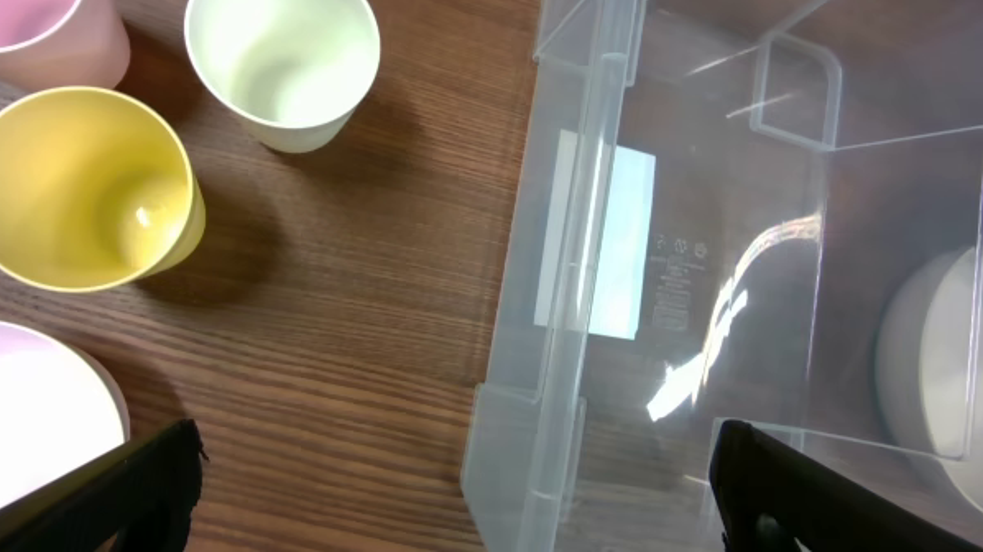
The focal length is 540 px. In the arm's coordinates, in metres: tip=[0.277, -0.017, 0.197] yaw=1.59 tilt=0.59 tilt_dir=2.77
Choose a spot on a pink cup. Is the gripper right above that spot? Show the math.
Pink cup: pixel (25, 17)
Going straight down, the gripper lands at: (362, 347)
Error right in the picture ≈ -0.173 m
Error up in the picture ≈ 0.165 m
Picture right, in the arm's axes = (cos(yaw), sin(yaw)) = (cos(1.59), sin(1.59)) = (-0.019, 1.000)
Picture up, in the arm's axes = (-sin(yaw), cos(yaw)) = (-1.000, -0.019)
Move = error right · picture right + error up · picture up = -0.173 · (-0.019, 1.000) + 0.165 · (-1.000, -0.019) = (-0.162, -0.176) m
New position = tip + move = (0.277, -0.017) + (-0.162, -0.176) = (0.115, -0.193) m
Length of the move = √((-0.162)² + (-0.176)²) = 0.239 m
Lined up (within 0.02 m)? 0.239 ≥ 0.02, so no
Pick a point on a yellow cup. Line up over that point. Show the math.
Yellow cup: pixel (81, 199)
Going straight down, the gripper lands at: (362, 347)
Error right in the picture ≈ -0.137 m
Error up in the picture ≈ 0.072 m
Picture right, in the arm's axes = (cos(yaw), sin(yaw)) = (cos(1.59), sin(1.59)) = (-0.019, 1.000)
Picture up, in the arm's axes = (-sin(yaw), cos(yaw)) = (-1.000, -0.019)
Move = error right · picture right + error up · picture up = -0.137 · (-0.019, 1.000) + 0.072 · (-1.000, -0.019) = (-0.069, -0.138) m
New position = tip + move = (0.277, -0.017) + (-0.069, -0.138) = (0.208, -0.155) m
Length of the move = √((-0.069)² + (-0.138)²) = 0.154 m
Lined up before moving (within 0.02 m)? 0.154 ≥ 0.02, so no
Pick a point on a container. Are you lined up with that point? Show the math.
Container: pixel (748, 189)
Going straight down, the gripper lands at: (362, 347)
Error right in the picture ≈ 0.264 m
Error up in the picture ≈ 0.108 m
Picture right, in the arm's axes = (cos(yaw), sin(yaw)) = (cos(1.59), sin(1.59)) = (-0.019, 1.000)
Picture up, in the arm's axes = (-sin(yaw), cos(yaw)) = (-1.000, -0.019)
Move = error right · picture right + error up · picture up = 0.264 · (-0.019, 1.000) + 0.108 · (-1.000, -0.019) = (-0.113, 0.262) m
New position = tip + move = (0.277, -0.017) + (-0.113, 0.262) = (0.164, 0.245) m
Length of the move = √((-0.113)² + 0.262²) = 0.285 m
Lined up (within 0.02 m)? 0.285 ≥ 0.02, so no
